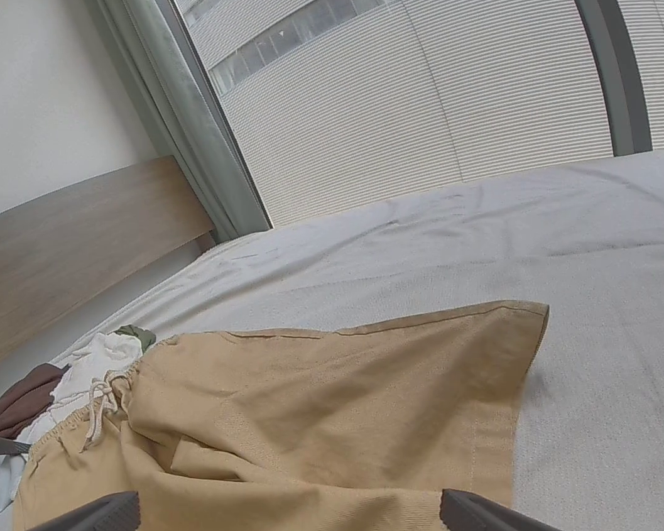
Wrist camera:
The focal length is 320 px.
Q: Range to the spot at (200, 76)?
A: The spot at (200, 76) sits about 1.268 metres away.
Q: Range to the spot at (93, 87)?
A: The spot at (93, 87) sits about 1.116 metres away.
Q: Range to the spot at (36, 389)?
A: The spot at (36, 389) sits about 0.412 metres away.
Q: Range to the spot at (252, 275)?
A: The spot at (252, 275) sits about 0.679 metres away.
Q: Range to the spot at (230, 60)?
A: The spot at (230, 60) sits about 1.258 metres away.
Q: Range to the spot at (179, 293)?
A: The spot at (179, 293) sits about 0.771 metres away.
